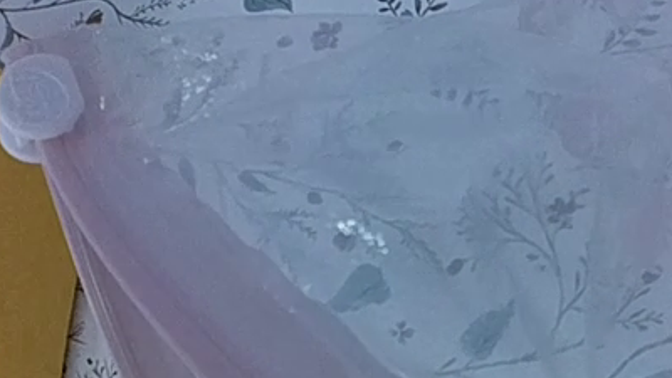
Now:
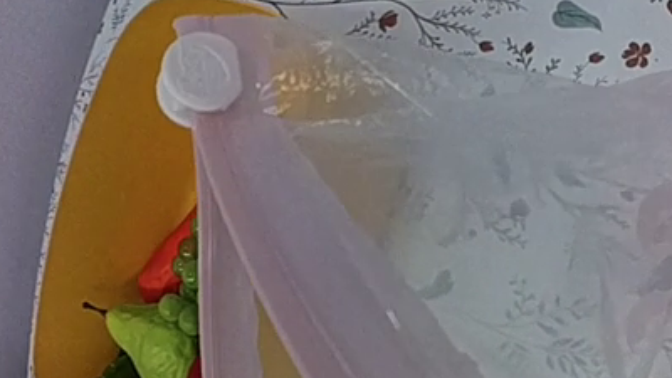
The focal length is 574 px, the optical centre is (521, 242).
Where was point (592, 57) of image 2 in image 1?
[279, 43]
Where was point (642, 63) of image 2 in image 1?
[332, 43]
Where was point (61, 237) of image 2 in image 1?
out of view
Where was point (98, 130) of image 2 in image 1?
out of view
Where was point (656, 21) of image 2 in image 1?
out of view
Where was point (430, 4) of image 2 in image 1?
out of view
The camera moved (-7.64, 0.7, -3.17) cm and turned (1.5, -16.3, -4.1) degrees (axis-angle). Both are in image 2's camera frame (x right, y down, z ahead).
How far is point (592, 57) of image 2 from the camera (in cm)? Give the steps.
Same point in image 1: (279, 43)
Lens distortion: too large to triangulate
Depth by eye: about 31.4 cm
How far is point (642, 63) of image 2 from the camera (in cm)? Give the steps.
Same point in image 1: (332, 43)
Lens distortion: too large to triangulate
Depth by eye: about 30.4 cm
